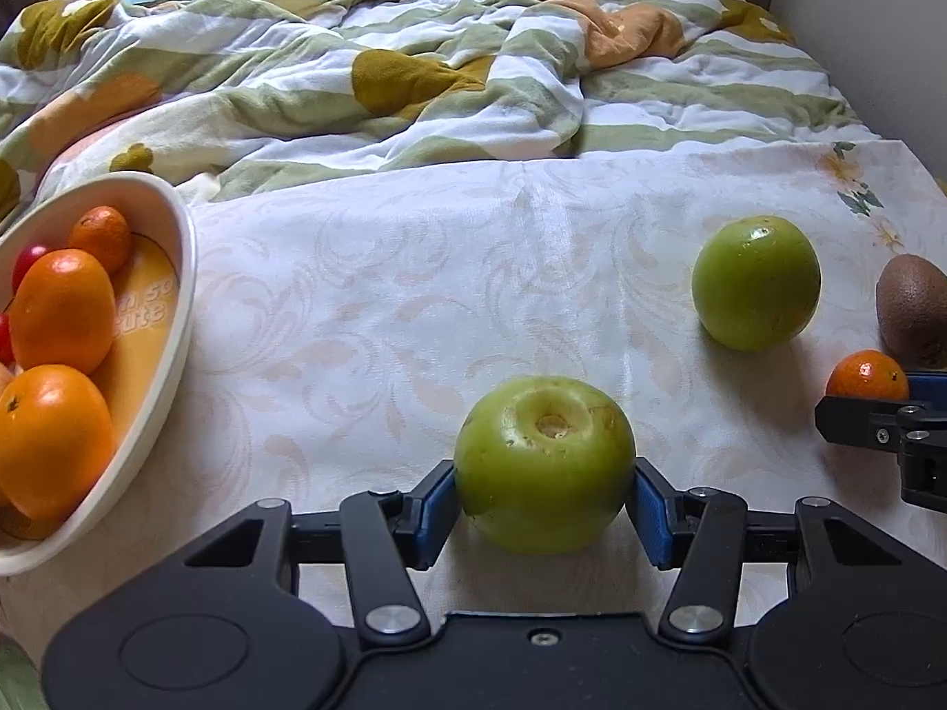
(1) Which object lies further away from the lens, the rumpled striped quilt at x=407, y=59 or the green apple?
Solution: The rumpled striped quilt
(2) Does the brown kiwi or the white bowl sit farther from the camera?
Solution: The brown kiwi
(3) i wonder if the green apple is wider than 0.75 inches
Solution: Yes
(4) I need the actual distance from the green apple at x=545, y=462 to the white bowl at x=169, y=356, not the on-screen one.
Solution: Approximately 5.0 inches
